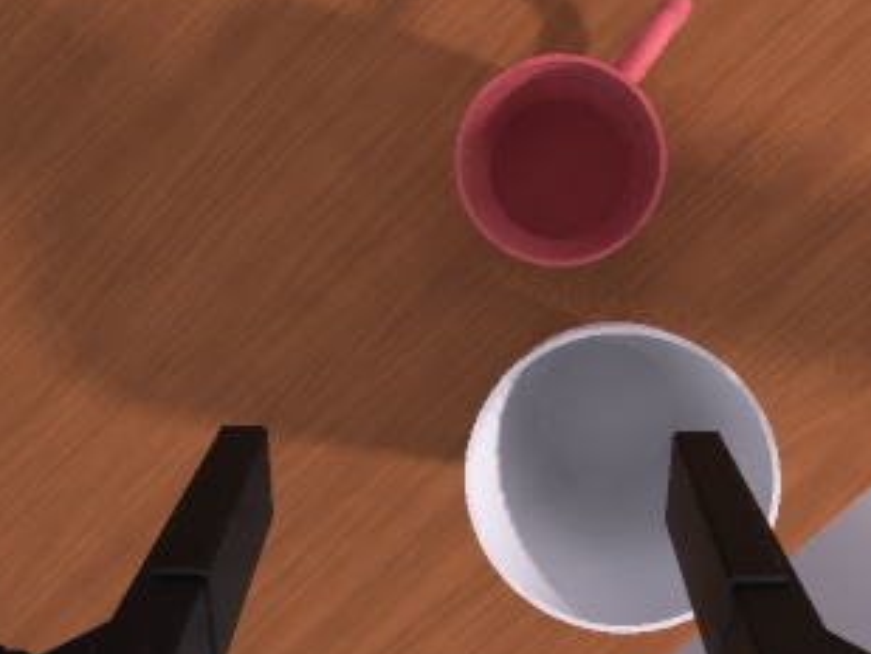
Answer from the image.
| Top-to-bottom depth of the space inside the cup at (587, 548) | 0.106 metres |
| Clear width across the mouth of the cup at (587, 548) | 0.091 metres |
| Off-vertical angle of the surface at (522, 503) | 10° |
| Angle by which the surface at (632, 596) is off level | 85° |
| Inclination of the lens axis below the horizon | 80° |
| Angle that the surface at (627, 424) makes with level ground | 0° |
